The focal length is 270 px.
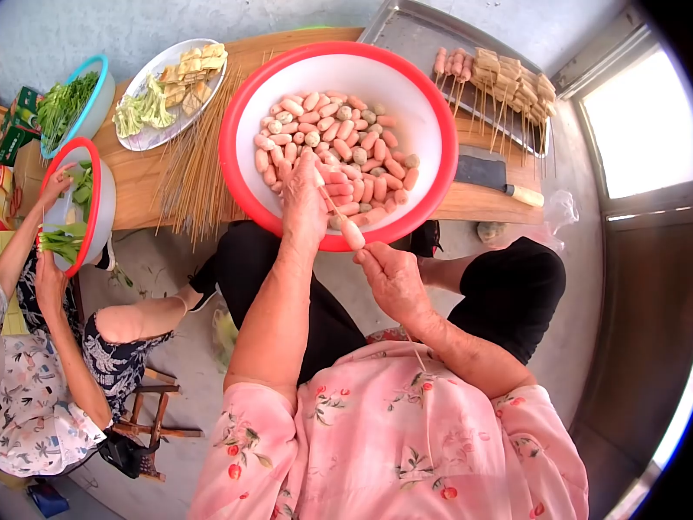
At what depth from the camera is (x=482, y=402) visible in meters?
0.242

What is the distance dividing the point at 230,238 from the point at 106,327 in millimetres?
278

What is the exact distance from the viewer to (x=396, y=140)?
46.5 cm

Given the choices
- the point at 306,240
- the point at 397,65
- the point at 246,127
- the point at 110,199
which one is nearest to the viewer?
the point at 306,240

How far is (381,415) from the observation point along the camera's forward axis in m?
0.255

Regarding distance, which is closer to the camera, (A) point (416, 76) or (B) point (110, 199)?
(A) point (416, 76)

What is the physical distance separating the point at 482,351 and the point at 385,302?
0.479 ft

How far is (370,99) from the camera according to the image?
1.480 feet

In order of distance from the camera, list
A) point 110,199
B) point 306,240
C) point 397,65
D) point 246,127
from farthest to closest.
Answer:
point 110,199, point 246,127, point 397,65, point 306,240

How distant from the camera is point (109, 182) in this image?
1.436 feet

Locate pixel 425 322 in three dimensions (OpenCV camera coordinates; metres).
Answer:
(0.091, 0.071, 0.289)

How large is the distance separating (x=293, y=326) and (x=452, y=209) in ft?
1.213

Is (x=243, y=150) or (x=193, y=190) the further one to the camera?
(x=193, y=190)

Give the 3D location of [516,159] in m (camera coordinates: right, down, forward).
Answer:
(0.381, -0.216, 0.467)

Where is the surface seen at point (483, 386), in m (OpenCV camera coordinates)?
(0.176, 0.155, 0.274)

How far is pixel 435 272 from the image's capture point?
62.5 cm

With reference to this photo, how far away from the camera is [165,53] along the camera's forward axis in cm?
46.7

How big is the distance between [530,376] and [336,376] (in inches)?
10.32

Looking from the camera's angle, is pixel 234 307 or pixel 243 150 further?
pixel 243 150

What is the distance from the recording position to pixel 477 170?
0.473 m

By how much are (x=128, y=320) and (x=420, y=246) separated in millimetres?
691

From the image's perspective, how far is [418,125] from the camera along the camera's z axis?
0.419 meters

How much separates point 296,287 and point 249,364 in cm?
10.9
